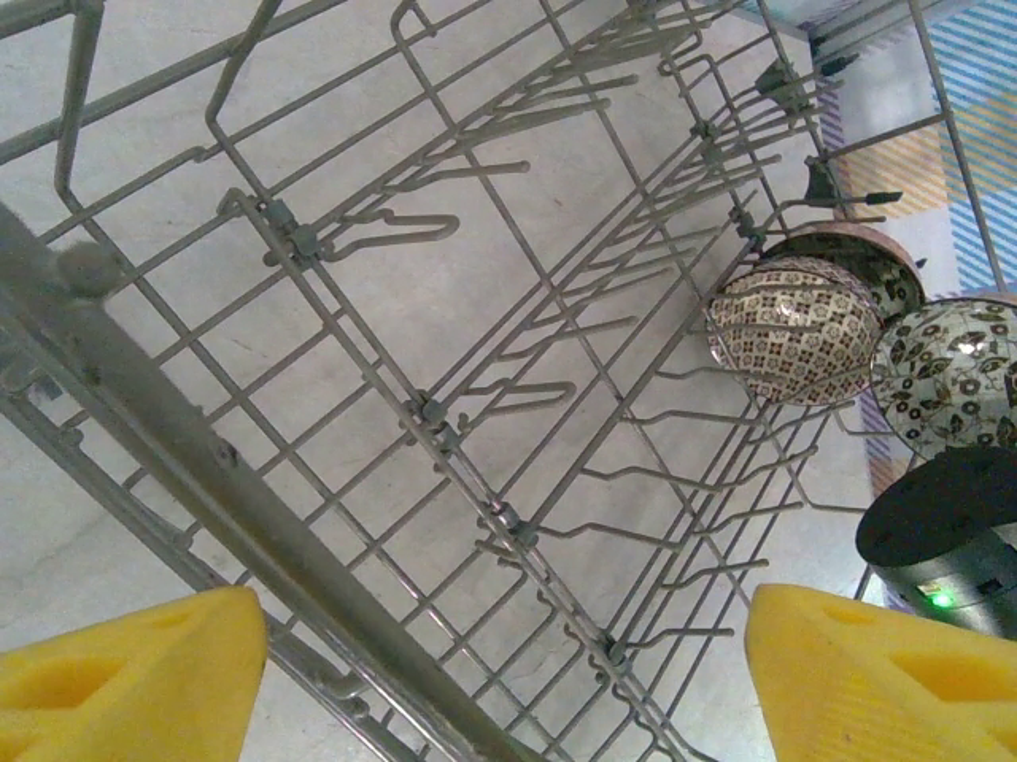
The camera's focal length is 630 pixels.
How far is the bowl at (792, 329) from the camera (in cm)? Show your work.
Real size ≈ 8.7 cm
Opposite edges: (778, 400), (804, 272)
Size in the image = √((804 − 778)² + (400 − 272)²) = 131 px
Depth = focal length × real size ÷ size in the image = 630 × 8.7 ÷ 131 = 41.8 cm
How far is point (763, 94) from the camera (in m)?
0.46
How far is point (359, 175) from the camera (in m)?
0.33
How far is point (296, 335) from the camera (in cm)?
30.6
